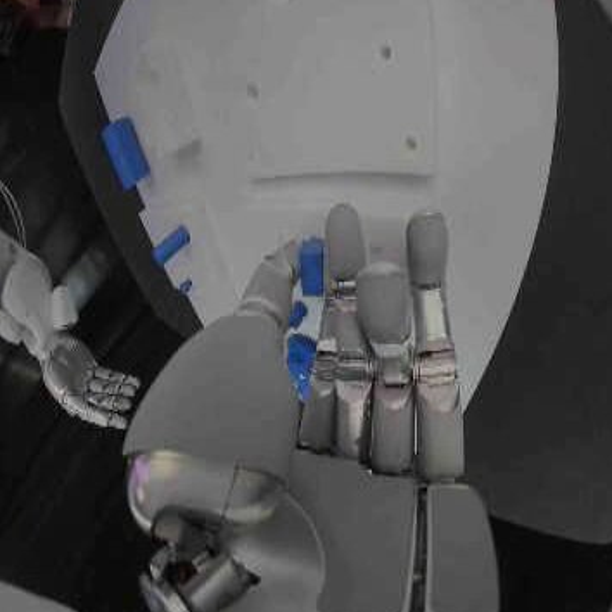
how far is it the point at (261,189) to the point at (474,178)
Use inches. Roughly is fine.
5
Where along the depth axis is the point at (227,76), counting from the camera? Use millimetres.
112
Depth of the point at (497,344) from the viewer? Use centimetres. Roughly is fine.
13
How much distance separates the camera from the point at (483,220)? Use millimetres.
90
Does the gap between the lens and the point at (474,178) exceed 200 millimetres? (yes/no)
No.
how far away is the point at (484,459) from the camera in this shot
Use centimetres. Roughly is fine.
18
